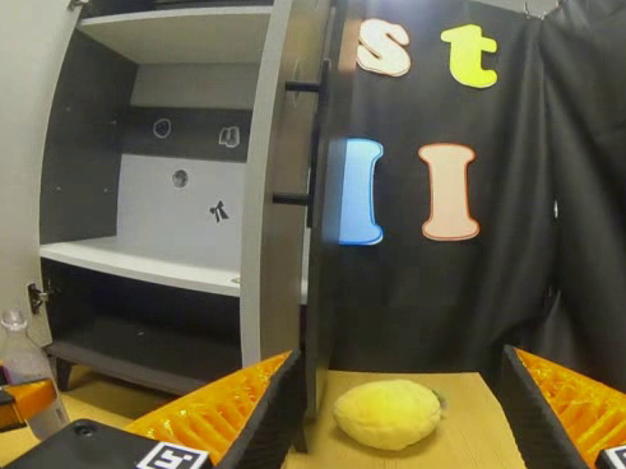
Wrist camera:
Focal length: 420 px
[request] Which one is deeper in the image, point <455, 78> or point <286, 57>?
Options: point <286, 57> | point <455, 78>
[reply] point <455, 78>
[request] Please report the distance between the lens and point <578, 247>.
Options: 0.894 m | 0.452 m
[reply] 0.894 m
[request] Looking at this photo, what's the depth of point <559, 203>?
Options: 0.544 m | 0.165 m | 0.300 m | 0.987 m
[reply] 0.987 m
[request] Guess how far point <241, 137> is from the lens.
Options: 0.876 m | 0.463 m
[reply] 0.876 m
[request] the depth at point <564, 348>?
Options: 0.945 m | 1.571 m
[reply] 0.945 m
